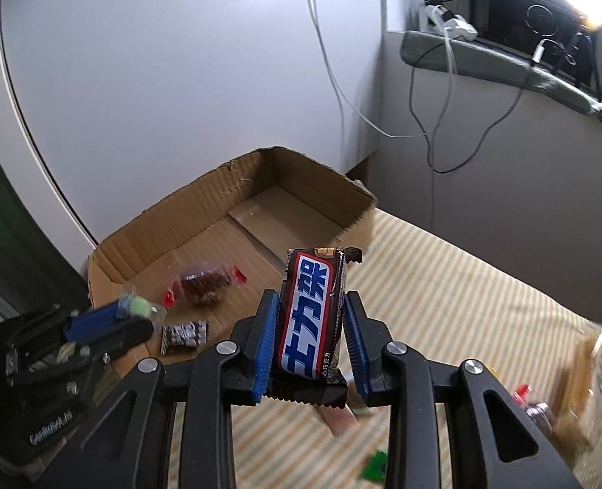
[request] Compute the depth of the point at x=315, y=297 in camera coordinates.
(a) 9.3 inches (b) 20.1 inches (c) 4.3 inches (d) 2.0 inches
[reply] c
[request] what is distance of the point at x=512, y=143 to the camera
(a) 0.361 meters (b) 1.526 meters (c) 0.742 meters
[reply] a
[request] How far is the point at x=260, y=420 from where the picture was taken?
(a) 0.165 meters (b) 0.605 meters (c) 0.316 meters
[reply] a
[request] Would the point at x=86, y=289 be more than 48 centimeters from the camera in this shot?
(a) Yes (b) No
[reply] b
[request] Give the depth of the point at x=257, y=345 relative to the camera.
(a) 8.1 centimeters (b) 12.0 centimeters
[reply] a
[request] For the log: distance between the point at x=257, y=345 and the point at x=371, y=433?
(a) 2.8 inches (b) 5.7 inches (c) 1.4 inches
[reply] b
